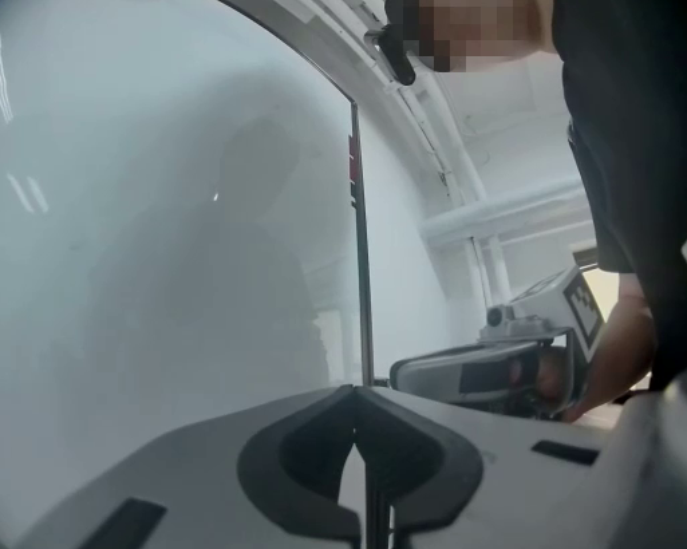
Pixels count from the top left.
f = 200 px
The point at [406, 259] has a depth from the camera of 123.4 cm.
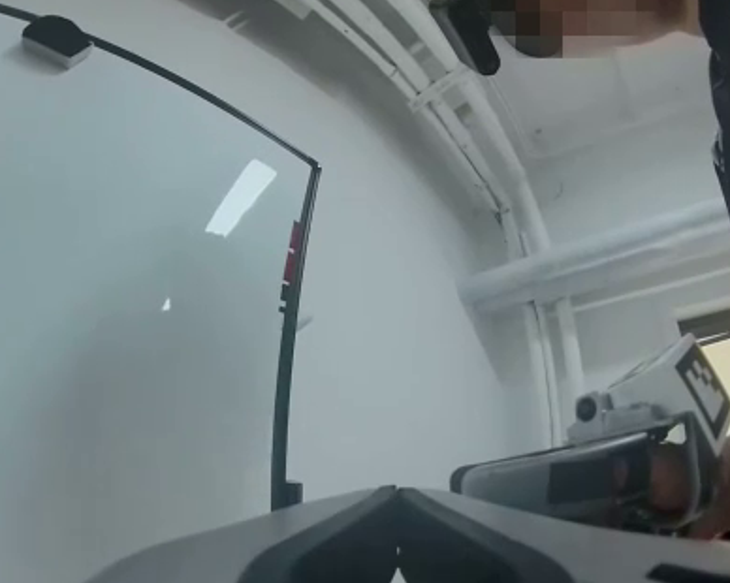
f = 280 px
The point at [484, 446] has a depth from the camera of 136.5 cm.
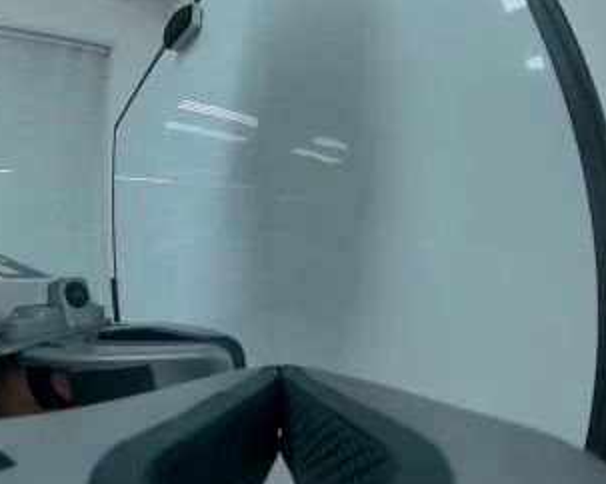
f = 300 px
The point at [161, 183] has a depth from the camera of 62.4 cm.
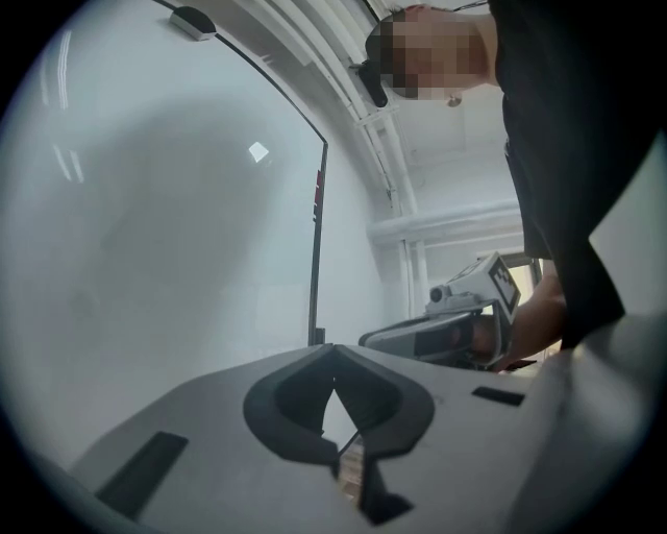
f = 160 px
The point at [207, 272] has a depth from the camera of 16.4 cm.
